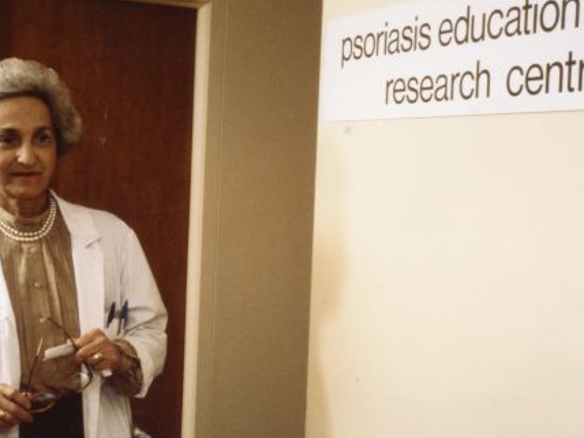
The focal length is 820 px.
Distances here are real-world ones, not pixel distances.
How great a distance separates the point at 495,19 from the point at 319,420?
107cm

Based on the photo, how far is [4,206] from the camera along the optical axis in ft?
6.90

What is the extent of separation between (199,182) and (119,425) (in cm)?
154

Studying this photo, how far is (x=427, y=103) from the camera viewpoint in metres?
1.66

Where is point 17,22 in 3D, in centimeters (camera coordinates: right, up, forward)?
(-107, 76, 316)

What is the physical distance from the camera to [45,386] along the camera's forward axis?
1.98m

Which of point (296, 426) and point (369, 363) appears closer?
point (369, 363)

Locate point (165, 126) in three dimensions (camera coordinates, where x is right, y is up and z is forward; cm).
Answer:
(-54, 40, 349)

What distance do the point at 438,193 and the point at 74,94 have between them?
2.08 m

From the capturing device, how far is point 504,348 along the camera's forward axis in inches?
59.2

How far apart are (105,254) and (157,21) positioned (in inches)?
62.7

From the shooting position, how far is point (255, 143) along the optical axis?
357cm

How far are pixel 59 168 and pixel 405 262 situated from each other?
1.96 metres

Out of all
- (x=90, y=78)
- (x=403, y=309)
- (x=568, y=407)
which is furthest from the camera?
(x=90, y=78)

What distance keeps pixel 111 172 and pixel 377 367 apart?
1.89 metres

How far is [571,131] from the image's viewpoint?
53.6 inches

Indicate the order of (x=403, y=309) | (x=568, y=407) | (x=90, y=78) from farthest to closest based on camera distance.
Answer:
(x=90, y=78) → (x=403, y=309) → (x=568, y=407)

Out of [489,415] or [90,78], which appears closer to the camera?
[489,415]

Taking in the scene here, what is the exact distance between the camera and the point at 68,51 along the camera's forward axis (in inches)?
129

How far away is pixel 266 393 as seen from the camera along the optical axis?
146 inches

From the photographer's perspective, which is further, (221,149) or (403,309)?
(221,149)

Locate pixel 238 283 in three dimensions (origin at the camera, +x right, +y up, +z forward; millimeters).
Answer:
(-237, -281, 3586)

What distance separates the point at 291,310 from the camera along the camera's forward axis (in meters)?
3.72
